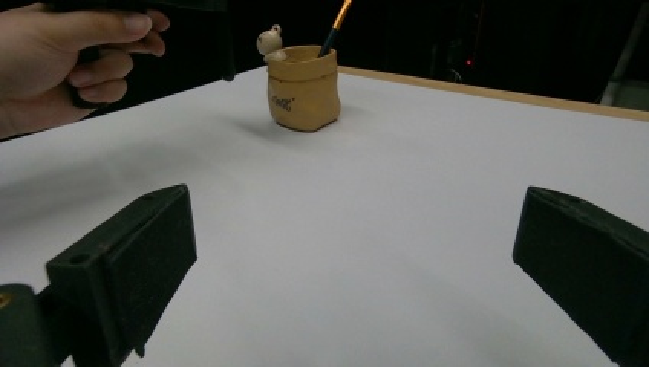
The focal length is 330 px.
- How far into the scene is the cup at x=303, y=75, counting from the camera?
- 33.6 cm
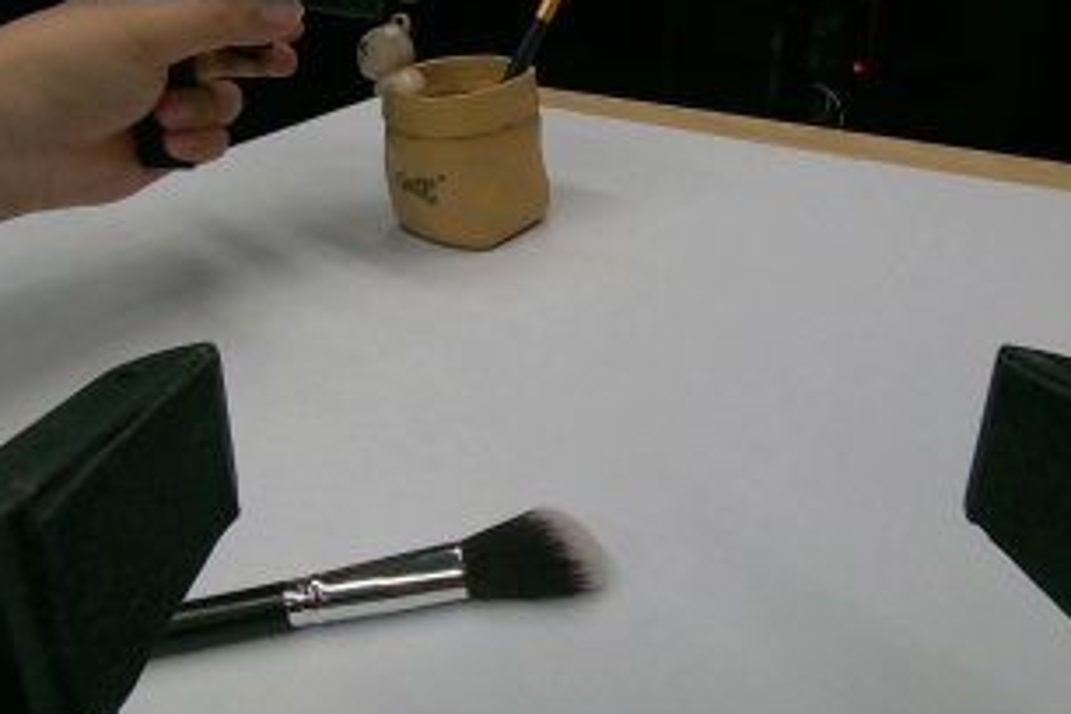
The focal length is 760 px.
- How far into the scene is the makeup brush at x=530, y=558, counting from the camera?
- 19.2 cm
